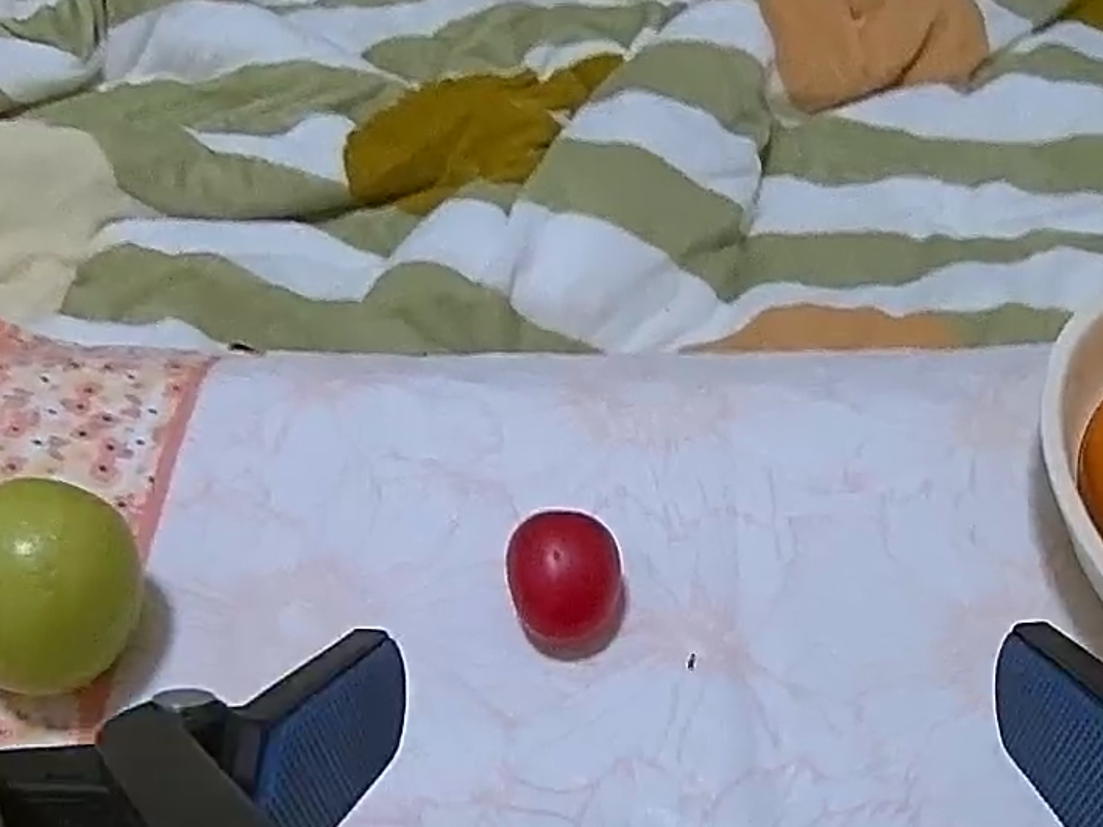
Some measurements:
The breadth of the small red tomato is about 3.0 centimeters.
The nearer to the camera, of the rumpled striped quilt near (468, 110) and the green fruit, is the green fruit.
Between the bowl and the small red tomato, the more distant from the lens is the bowl.
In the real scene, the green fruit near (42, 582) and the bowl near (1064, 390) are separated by 28.5 centimeters, point to point.
